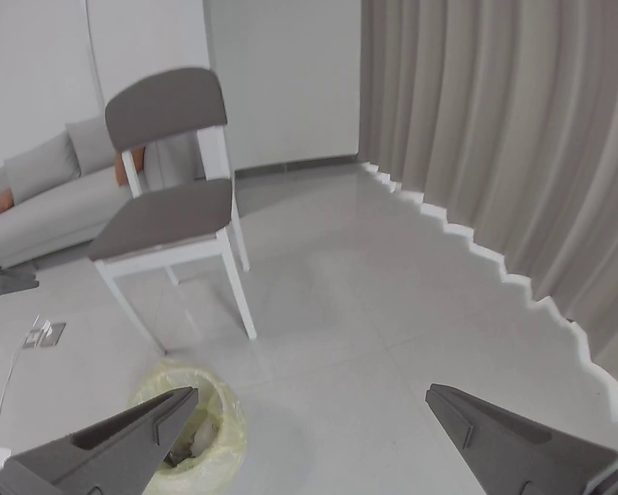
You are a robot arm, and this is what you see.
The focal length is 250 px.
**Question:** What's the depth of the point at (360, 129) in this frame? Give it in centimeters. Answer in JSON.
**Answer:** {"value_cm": 208.6}

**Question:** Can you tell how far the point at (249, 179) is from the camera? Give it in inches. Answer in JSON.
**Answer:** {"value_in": 79.9}

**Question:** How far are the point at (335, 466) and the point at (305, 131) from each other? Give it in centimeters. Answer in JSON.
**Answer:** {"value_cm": 213.9}

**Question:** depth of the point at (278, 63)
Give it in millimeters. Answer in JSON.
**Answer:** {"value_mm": 1649}

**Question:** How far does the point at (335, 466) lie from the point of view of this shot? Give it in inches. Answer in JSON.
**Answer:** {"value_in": 18.0}

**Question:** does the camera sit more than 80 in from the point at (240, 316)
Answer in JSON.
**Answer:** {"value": false}

